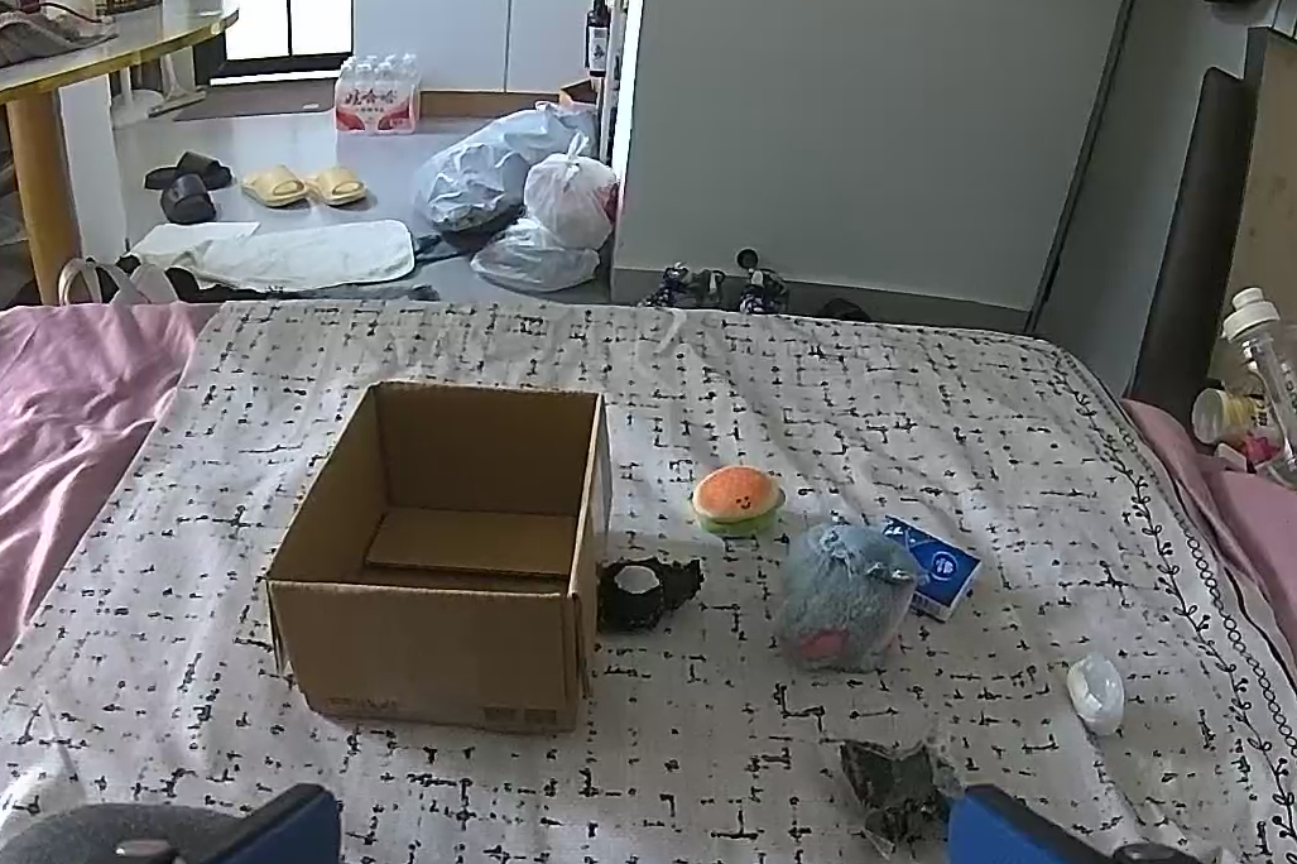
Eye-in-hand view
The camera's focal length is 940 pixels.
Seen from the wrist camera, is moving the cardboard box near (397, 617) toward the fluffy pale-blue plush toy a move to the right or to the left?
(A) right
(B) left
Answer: A
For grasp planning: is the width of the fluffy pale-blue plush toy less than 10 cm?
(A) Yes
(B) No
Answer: A
